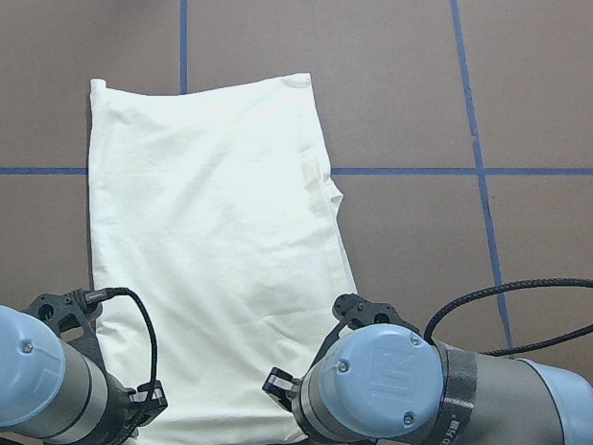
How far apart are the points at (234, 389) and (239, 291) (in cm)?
12.3
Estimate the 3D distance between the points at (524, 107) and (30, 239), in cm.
70.1
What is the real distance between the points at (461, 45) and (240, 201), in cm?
41.6
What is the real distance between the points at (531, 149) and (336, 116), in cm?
26.7
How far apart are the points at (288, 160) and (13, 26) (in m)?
0.45
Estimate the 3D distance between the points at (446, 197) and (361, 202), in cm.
11.5
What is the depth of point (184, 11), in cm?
99.0
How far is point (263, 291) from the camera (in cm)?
83.7
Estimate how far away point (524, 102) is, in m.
0.94
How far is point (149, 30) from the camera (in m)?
0.98
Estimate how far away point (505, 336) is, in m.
0.82
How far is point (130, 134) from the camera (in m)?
0.89
